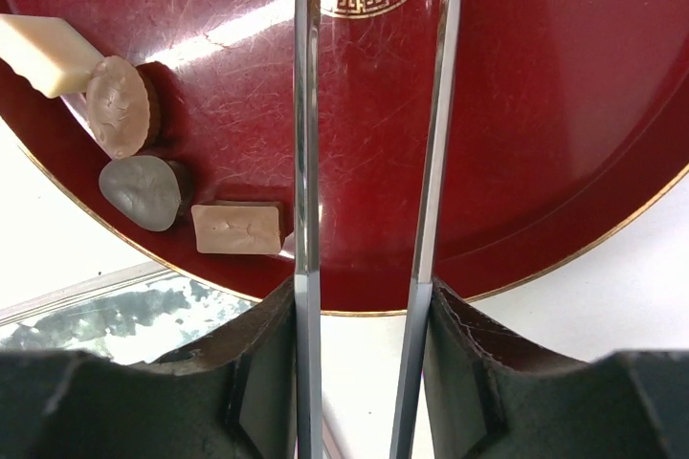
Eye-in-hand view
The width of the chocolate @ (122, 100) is 0.027 m.
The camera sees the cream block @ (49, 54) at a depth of 0.147 m.
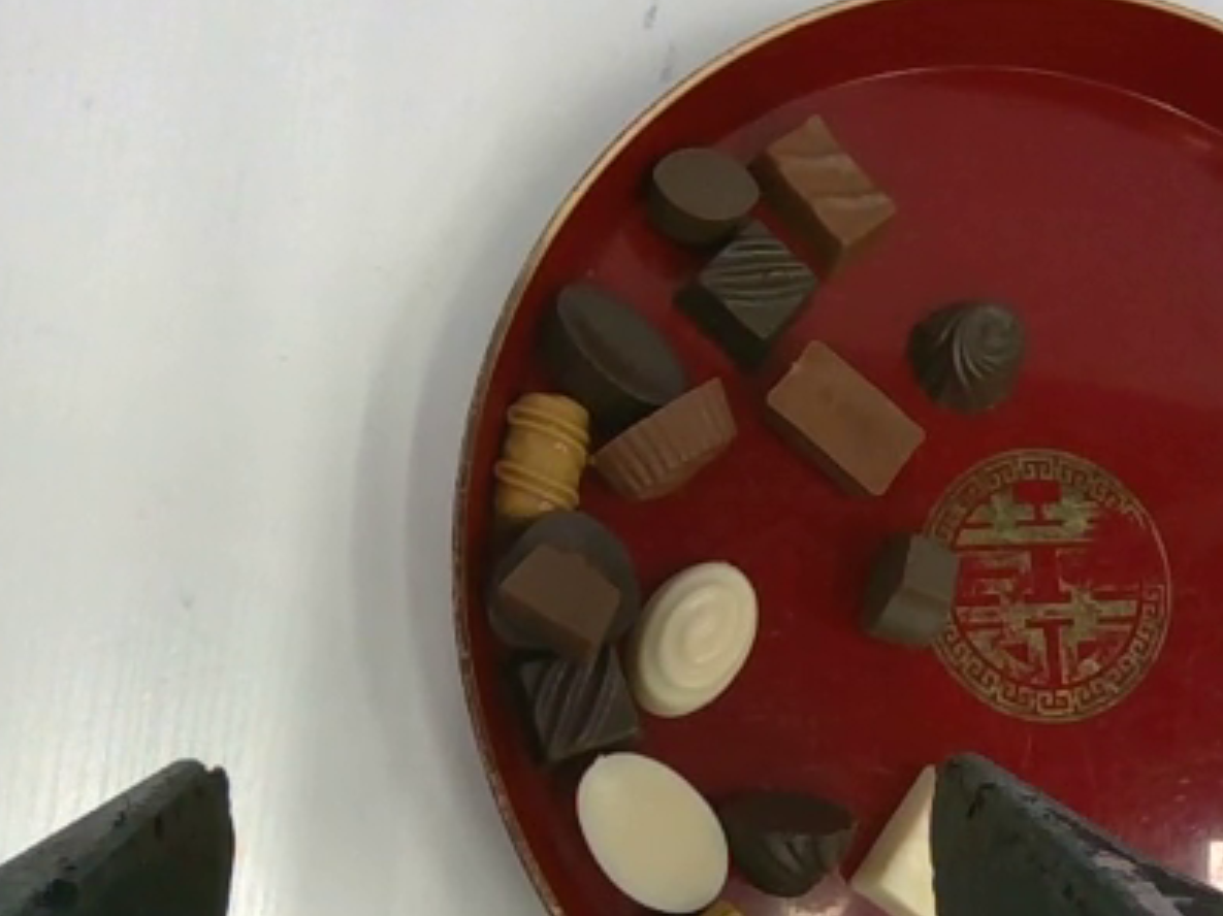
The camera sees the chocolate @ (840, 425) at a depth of 0.318 m.
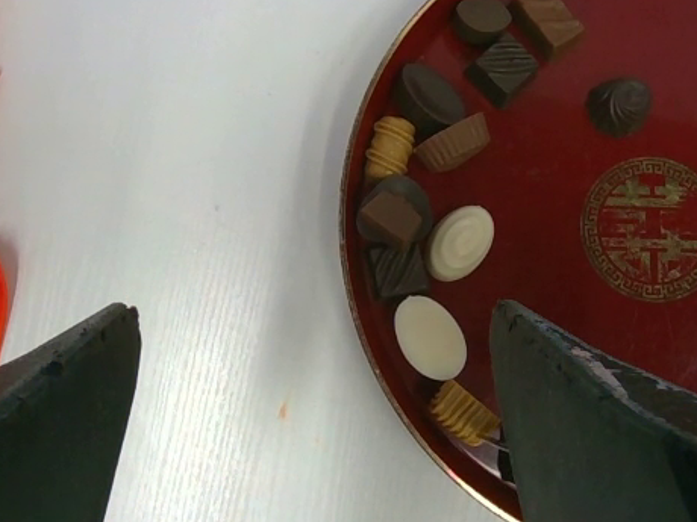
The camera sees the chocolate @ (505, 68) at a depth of 0.309 m.
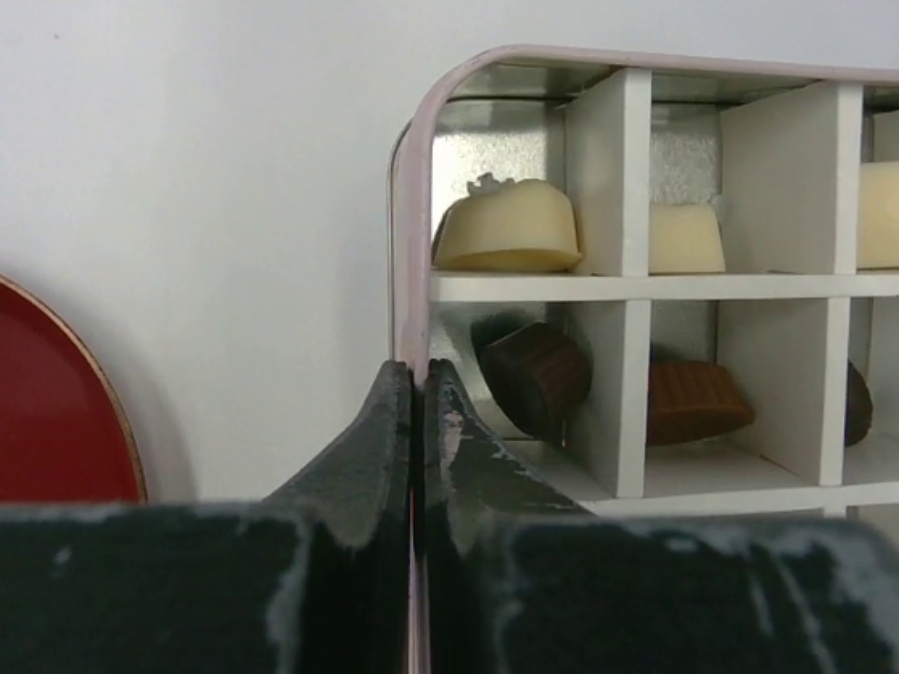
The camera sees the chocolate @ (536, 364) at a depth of 0.155 m.
